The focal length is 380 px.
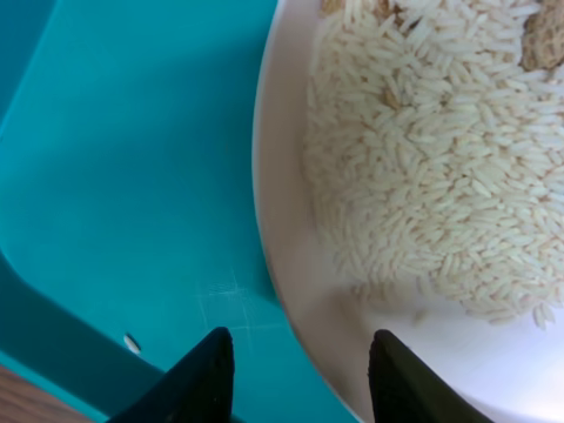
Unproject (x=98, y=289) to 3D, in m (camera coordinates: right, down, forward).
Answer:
(-0.057, 0.024, 0.121)

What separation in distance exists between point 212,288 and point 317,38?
0.246 ft

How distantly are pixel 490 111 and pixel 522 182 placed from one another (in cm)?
1.9

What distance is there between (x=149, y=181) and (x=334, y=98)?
2.24 inches

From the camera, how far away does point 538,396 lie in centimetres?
10.6

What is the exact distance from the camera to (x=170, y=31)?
9.9cm

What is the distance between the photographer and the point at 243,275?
0.113 meters

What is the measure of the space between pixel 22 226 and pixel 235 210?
67 millimetres

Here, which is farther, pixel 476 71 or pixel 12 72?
pixel 12 72

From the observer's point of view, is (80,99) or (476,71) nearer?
(476,71)

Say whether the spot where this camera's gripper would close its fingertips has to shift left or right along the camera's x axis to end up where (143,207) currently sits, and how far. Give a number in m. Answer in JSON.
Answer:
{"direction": "left", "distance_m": 0.044}

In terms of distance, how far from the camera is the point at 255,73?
9.9 centimetres

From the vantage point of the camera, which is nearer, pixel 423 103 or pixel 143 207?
pixel 423 103

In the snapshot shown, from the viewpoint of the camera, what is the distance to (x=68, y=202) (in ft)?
0.378

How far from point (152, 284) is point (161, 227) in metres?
0.019

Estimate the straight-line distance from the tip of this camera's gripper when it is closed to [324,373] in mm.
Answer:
10

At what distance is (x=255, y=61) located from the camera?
98 mm

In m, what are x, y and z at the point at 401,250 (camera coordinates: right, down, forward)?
(0.031, 0.010, 0.097)

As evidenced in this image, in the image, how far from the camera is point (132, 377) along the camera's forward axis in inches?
4.58

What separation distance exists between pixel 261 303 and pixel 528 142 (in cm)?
8.2

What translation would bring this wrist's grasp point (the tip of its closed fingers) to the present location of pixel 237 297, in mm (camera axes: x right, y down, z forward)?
(-17, -9, 20)

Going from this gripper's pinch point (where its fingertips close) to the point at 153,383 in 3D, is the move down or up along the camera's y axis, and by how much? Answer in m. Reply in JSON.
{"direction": "down", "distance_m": 0.018}

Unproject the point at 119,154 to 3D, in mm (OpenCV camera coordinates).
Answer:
(-46, -16, 109)

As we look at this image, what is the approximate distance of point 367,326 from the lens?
4.04 inches

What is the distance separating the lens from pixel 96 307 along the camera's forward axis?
121 mm
